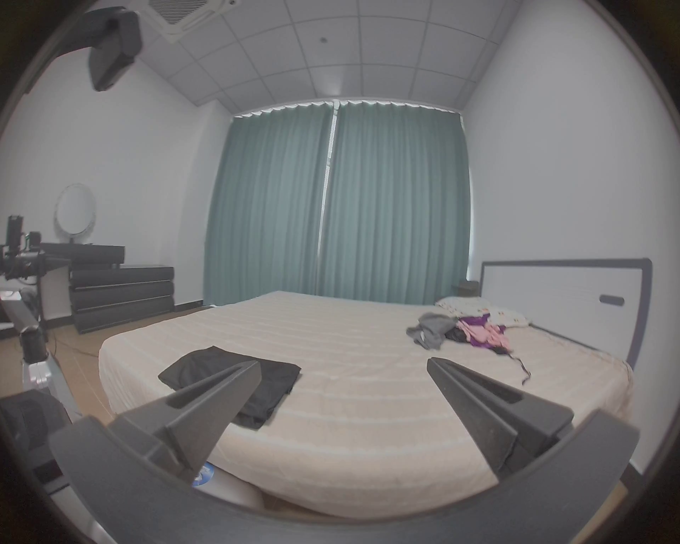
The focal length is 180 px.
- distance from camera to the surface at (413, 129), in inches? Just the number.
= 70.7
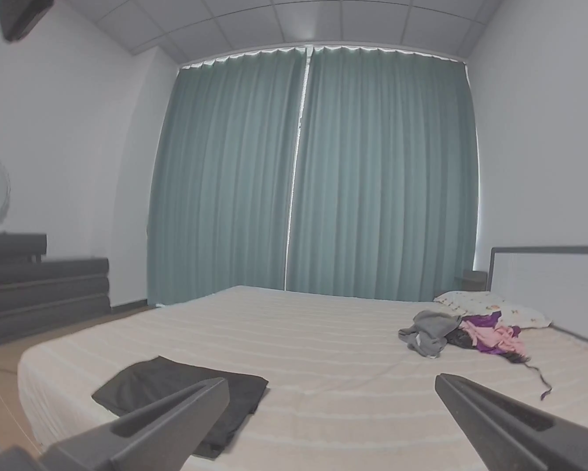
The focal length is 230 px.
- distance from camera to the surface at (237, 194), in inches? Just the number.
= 84.8
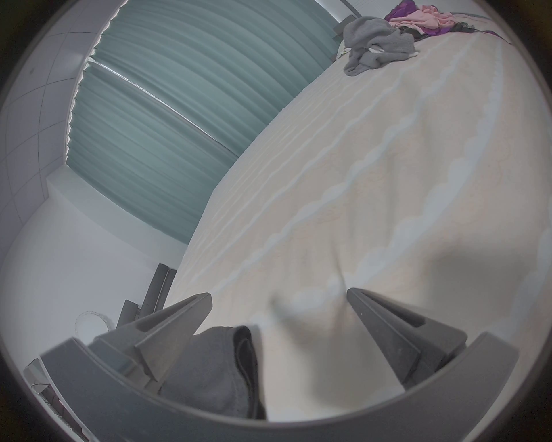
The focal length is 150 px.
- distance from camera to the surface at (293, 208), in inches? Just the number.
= 6.7
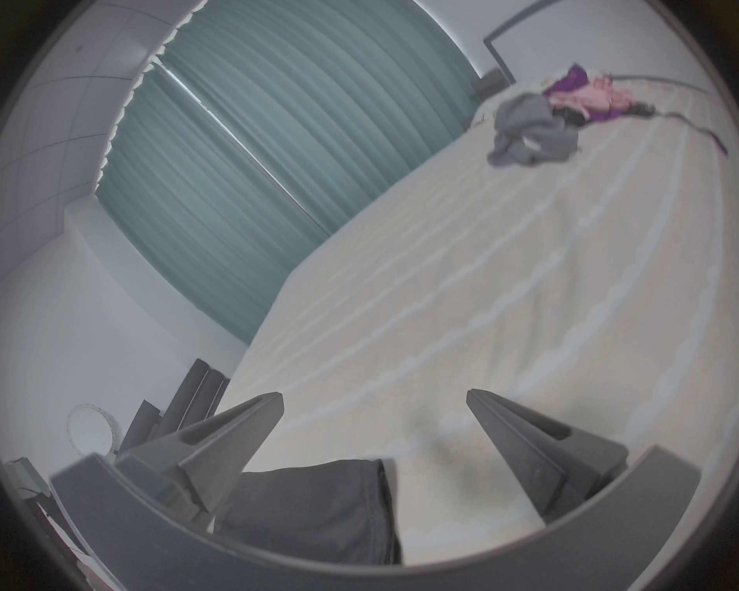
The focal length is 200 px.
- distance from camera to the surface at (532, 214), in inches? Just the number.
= 8.4
